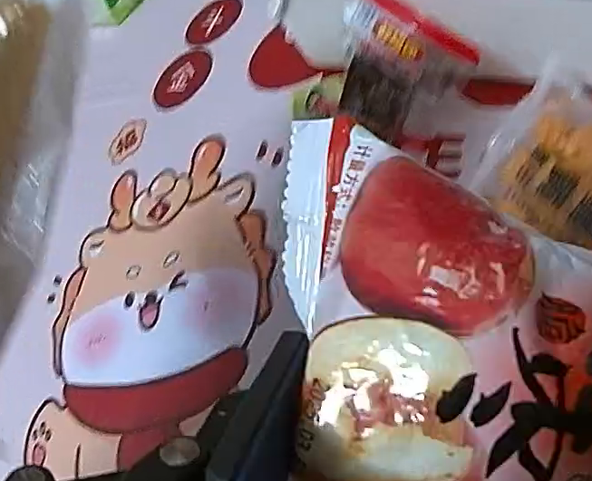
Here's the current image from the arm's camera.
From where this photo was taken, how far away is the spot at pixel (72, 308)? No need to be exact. Roughly 0.37 m.
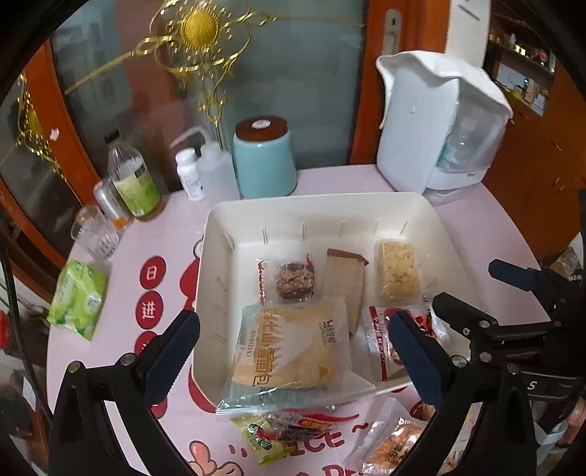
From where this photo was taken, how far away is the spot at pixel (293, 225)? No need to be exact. Roughly 0.32 m.
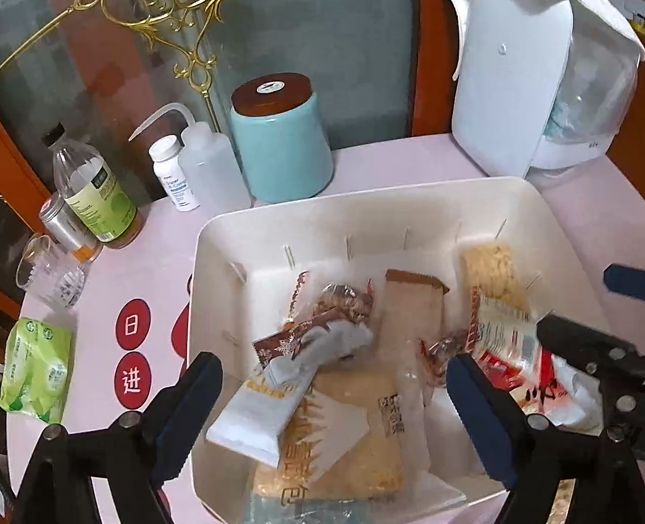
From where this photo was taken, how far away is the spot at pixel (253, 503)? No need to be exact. Roughly 0.14 m.
